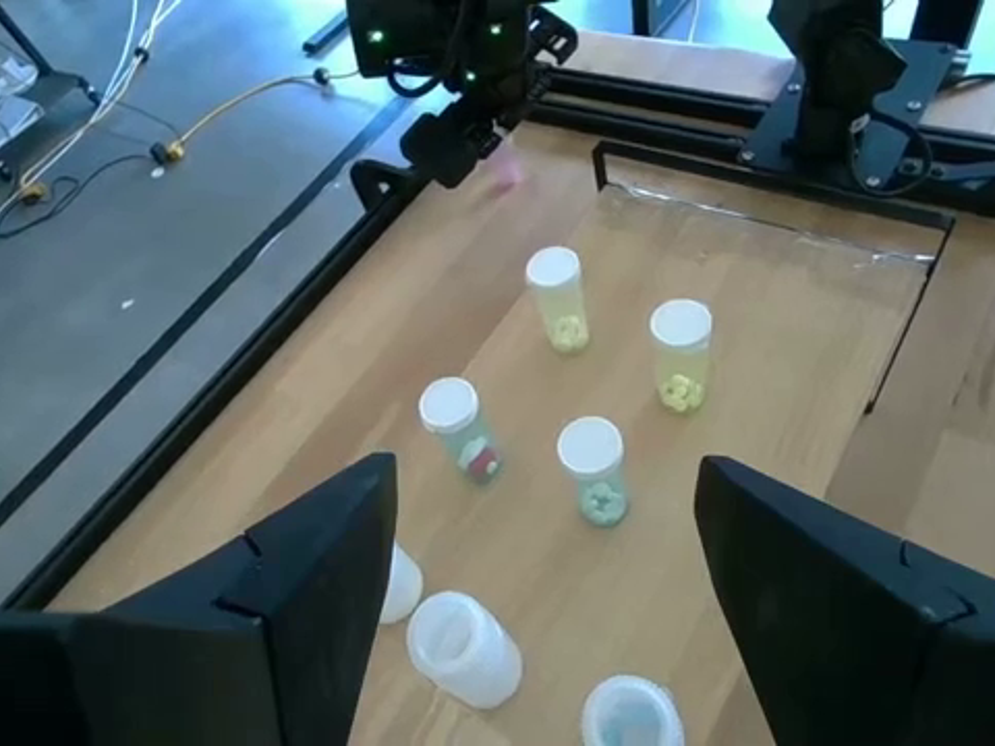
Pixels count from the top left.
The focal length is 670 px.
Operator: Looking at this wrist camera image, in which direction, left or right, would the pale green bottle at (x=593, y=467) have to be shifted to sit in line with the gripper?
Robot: Left
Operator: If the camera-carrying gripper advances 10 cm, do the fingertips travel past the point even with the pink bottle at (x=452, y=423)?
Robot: No
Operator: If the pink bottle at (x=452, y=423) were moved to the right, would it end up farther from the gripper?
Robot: No
